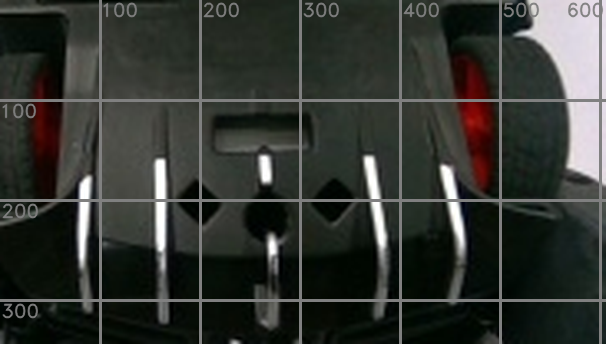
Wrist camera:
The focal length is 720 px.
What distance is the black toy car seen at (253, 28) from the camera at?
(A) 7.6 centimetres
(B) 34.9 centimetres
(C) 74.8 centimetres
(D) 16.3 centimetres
(A)
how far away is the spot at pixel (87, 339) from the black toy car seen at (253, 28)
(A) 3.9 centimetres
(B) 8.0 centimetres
(A)
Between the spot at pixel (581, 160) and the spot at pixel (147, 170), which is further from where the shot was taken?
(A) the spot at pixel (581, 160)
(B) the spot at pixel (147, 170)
(A)
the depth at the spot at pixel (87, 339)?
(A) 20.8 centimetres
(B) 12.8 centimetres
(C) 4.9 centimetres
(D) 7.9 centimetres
(D)
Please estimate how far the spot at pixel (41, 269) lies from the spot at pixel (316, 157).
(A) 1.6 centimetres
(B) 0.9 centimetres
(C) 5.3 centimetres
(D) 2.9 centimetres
(D)
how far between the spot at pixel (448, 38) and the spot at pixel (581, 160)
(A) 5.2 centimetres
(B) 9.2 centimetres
(A)
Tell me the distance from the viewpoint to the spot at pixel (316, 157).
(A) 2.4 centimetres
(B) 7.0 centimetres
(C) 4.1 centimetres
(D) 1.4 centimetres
(B)
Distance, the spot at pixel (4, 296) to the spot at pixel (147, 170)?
2.8 centimetres
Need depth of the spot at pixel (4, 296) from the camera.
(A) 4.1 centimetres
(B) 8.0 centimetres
(B)
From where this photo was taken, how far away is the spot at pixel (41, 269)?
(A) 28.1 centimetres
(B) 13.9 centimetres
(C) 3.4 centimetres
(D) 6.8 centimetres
(D)
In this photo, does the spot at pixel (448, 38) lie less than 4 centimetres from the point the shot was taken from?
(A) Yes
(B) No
(B)
